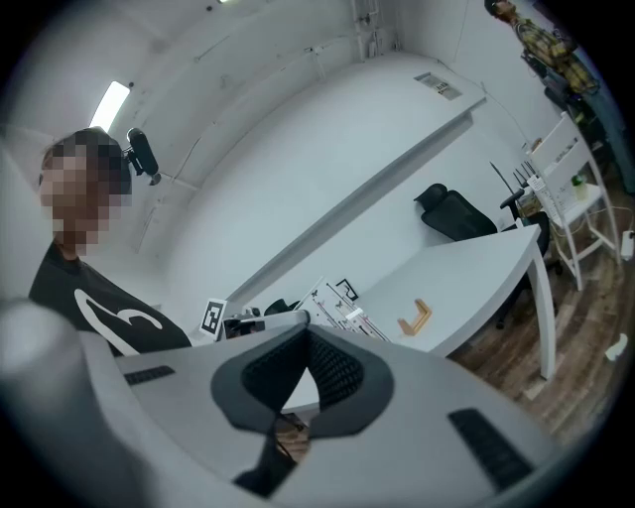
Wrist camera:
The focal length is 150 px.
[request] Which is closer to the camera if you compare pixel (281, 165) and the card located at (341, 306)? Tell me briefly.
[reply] Looks like the card located at (341, 306).
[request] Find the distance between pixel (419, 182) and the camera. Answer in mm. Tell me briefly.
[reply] Roughly 1077 mm.
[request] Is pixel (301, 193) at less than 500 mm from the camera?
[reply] No
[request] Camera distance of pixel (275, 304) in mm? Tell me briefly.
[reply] About 1260 mm from the camera.
